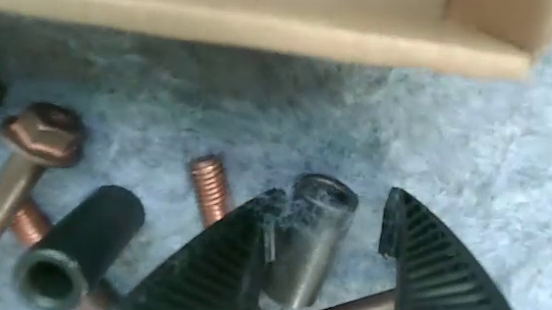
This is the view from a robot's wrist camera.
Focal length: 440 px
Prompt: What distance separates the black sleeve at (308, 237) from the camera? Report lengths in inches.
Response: 4.4

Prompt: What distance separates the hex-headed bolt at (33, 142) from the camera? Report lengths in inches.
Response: 4.4

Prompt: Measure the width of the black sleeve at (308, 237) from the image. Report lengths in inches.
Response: 0.7

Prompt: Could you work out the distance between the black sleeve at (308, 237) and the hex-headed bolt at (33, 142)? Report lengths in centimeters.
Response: 7.3

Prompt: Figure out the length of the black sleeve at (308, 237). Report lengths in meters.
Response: 0.037

